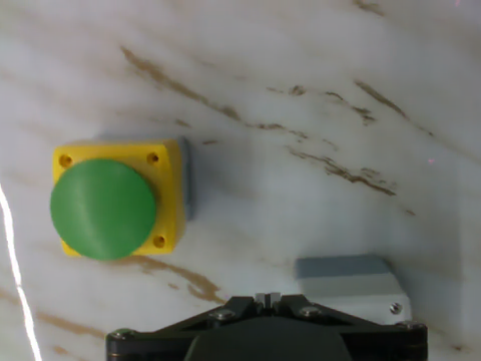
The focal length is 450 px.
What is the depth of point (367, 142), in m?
0.35
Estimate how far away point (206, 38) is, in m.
0.33
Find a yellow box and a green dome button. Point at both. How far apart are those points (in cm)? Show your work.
Yellow box: pixel (153, 156), depth ~ 28.4 cm
Green dome button: pixel (102, 200), depth ~ 25.9 cm
Offset across the image ~ 3.4 cm
Depth offset = 28.4 - 25.9 = 2.5 cm
Straight-line distance = sqrt(offset across the image**2 + depth offset**2) = sqrt(3.4**2 + 2.5**2) = 4.2 cm
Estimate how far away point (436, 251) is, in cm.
36.3
